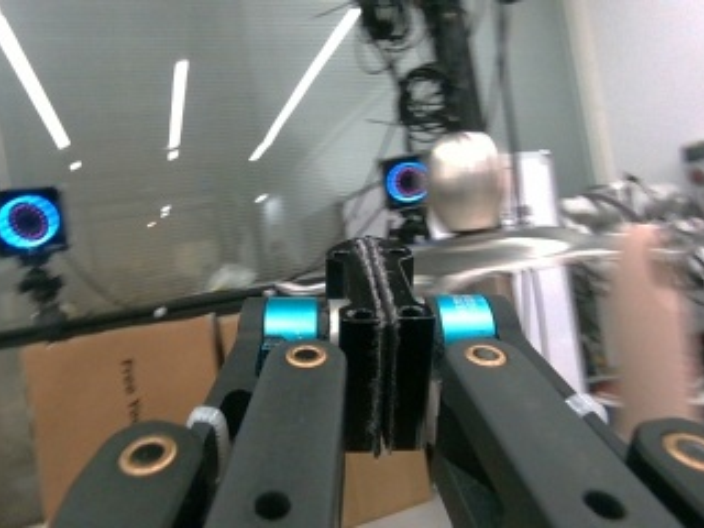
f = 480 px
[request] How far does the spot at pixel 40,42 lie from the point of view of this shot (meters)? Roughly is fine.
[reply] About 2.4 m.
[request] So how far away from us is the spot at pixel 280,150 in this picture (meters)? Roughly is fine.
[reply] Roughly 2.8 m from the viewpoint.
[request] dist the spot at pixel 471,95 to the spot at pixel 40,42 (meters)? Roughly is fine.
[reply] roughly 2.3 m
